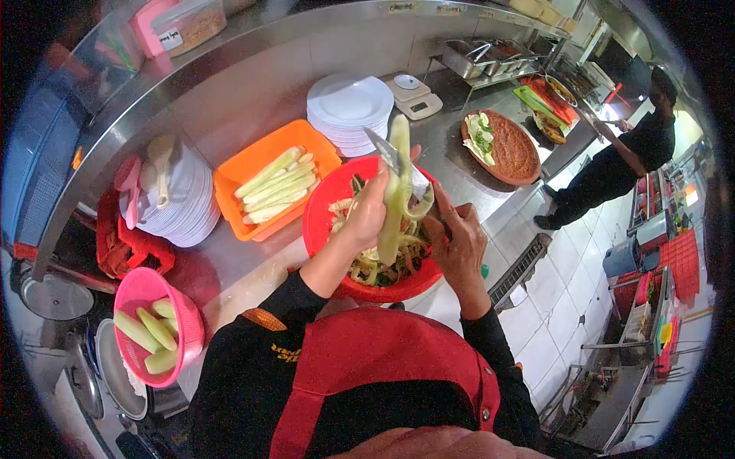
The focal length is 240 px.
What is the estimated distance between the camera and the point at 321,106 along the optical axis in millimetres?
541

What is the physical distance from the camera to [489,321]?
0.324 meters

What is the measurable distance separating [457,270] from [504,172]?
537 millimetres

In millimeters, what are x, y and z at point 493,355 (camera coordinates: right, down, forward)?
(215, 206, 305)

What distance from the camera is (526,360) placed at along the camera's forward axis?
118.1cm

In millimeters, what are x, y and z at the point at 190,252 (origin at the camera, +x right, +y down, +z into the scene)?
(-493, 63, 541)

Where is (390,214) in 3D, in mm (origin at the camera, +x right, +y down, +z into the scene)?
(34, -20, 294)

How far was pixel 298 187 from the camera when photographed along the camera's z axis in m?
0.566

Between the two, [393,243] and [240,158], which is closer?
[393,243]

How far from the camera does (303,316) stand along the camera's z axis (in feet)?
1.079

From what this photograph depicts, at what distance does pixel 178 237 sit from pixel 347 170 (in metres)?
0.447

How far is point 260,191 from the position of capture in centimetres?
55.6

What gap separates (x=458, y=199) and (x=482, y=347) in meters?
0.438

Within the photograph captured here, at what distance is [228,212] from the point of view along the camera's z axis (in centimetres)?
49.5

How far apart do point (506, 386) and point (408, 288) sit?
0.944 ft

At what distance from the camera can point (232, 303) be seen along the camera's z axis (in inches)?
19.74

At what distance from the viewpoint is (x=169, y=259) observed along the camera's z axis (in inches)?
19.84

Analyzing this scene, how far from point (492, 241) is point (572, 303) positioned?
1043 millimetres

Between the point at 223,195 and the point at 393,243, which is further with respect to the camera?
the point at 223,195

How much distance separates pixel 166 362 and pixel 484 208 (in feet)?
3.090
